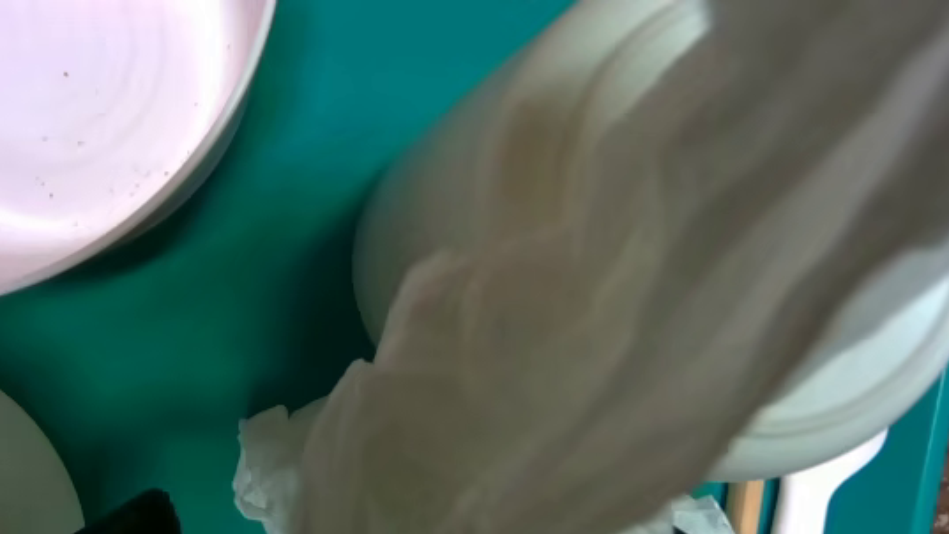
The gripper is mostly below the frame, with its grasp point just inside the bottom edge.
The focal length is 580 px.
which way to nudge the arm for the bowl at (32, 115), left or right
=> left
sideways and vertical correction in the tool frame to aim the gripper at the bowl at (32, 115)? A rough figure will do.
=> left by 0.08 m / up by 0.06 m
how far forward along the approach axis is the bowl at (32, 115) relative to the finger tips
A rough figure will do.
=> approximately 0.06 m
